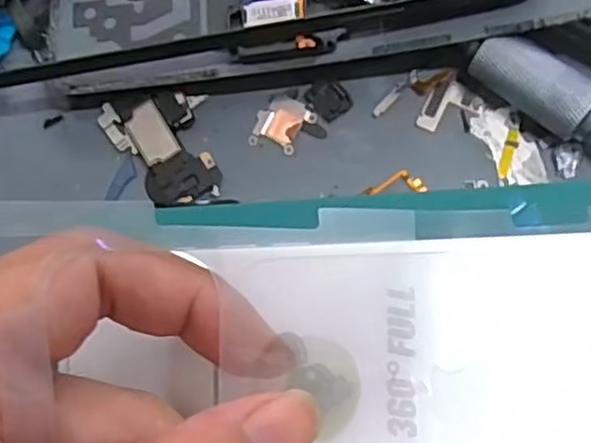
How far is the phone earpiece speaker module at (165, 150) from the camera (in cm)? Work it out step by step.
Edges: (136, 95), (184, 205)
True size ≈ 3.6 cm
Apparent size = √((184 − 136)² + (205 − 95)²) = 120 px
Focal length ≈ 670 px
Depth = focal length × true size ÷ apparent size = 670 × 3.6 ÷ 120 = 20.1 cm
